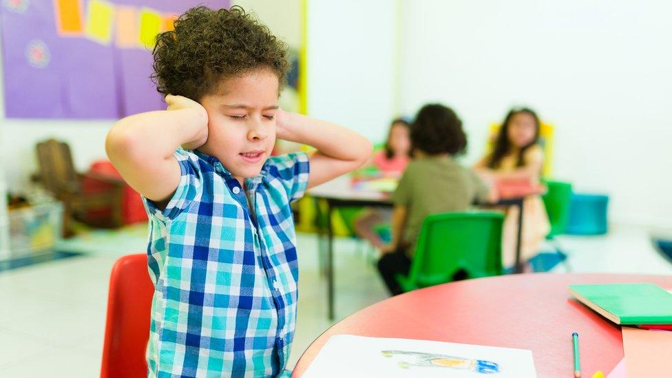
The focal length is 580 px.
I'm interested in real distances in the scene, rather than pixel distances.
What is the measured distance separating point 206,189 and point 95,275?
2863 mm

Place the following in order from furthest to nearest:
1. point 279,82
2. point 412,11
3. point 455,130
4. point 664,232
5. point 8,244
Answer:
point 412,11 > point 664,232 > point 8,244 > point 455,130 > point 279,82

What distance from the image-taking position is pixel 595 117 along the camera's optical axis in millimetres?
4973

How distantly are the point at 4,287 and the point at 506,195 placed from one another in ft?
8.96

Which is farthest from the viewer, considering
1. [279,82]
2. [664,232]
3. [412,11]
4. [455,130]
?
[412,11]

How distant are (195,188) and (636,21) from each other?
4.86 meters

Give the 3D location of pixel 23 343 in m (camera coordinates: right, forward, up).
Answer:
(-1.33, 2.46, -0.66)

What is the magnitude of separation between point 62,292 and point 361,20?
324 cm

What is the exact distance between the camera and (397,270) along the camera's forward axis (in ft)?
7.85

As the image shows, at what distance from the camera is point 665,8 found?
462 centimetres

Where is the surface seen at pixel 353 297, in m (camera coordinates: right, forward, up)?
(0.09, 3.13, -0.59)

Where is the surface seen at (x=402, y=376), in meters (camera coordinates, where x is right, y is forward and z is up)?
(0.08, 0.72, -0.23)

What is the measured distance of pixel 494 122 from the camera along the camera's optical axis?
5.40m

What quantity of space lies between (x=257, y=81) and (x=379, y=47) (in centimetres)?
453

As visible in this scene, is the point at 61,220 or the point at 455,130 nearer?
the point at 455,130

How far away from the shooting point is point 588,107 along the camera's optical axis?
16.4 feet

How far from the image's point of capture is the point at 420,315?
37.6 inches

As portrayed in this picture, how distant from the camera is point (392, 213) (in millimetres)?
3613

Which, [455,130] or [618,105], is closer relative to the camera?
[455,130]

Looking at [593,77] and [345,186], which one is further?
[593,77]

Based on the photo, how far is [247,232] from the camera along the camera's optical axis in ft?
3.26

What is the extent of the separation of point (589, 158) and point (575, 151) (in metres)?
0.13

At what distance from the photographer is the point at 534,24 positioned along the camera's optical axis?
5168 mm
